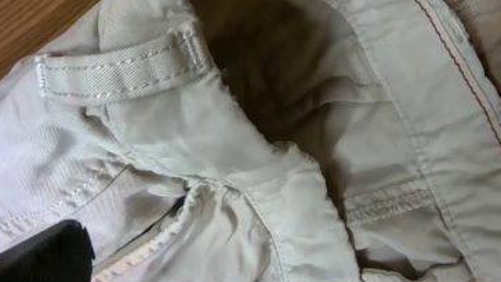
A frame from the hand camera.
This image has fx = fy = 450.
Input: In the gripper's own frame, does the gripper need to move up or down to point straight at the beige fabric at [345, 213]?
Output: Down.
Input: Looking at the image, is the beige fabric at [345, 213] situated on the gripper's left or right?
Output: Right.
